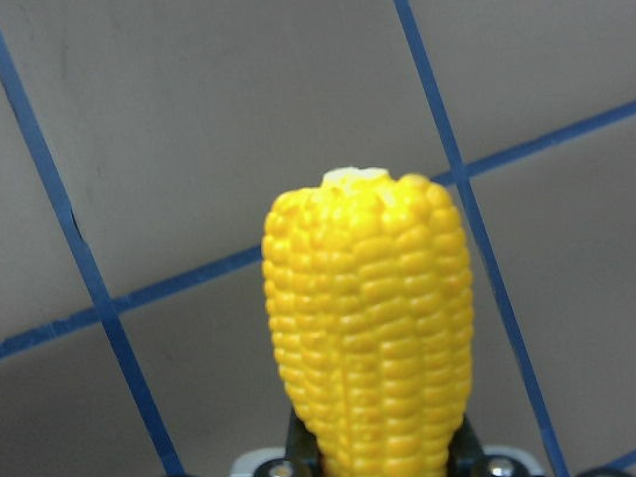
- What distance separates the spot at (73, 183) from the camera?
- Around 31.4cm.
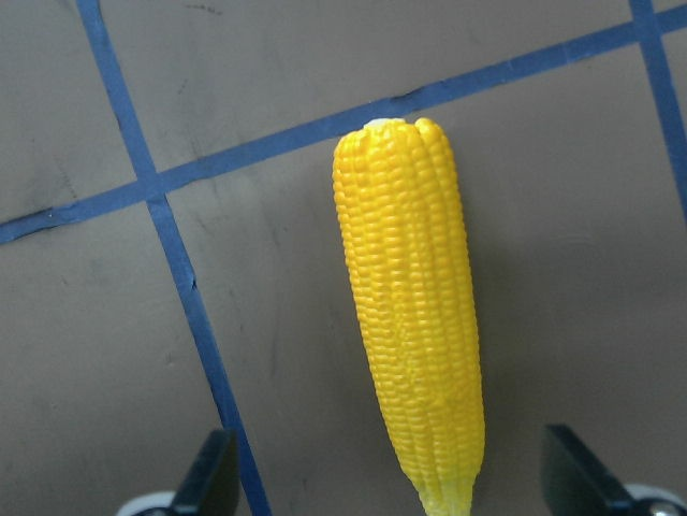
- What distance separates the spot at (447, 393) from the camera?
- Around 19.7cm.
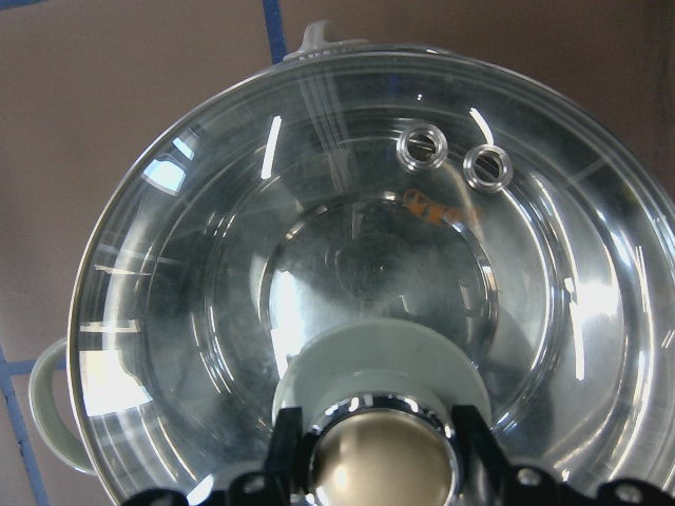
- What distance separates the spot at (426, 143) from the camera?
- Around 21.2cm.
